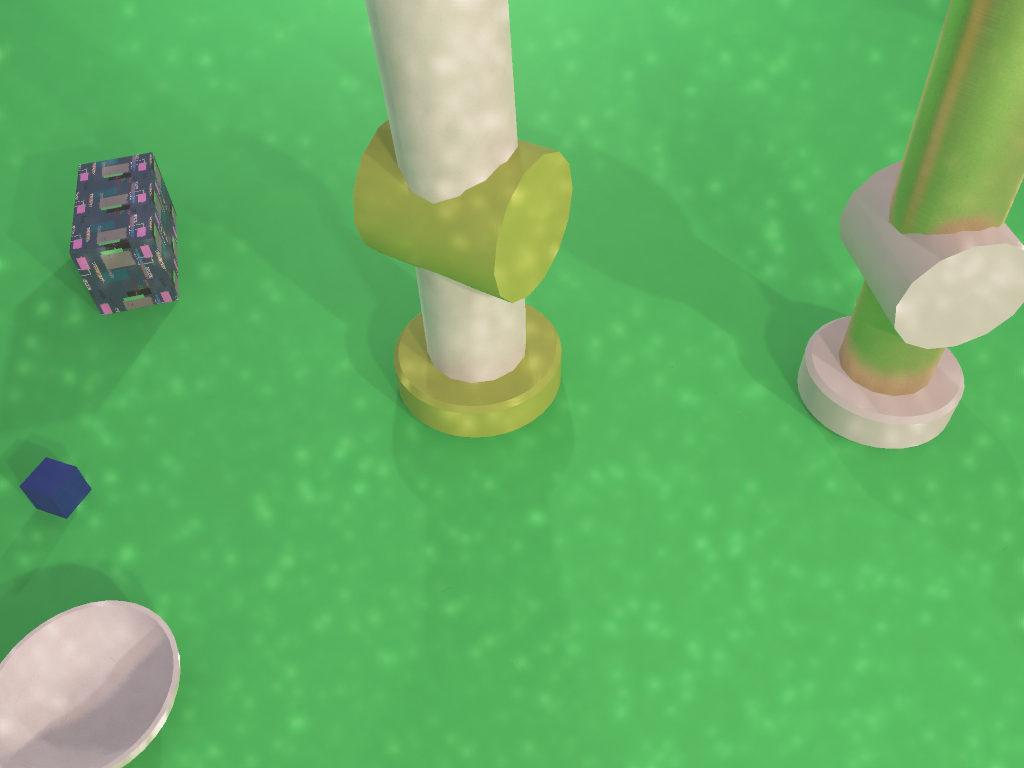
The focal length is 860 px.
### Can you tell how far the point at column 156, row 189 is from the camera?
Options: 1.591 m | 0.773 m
0.773 m

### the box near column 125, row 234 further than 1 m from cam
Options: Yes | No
No

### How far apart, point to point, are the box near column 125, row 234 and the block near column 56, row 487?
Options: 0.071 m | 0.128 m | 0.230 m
0.230 m

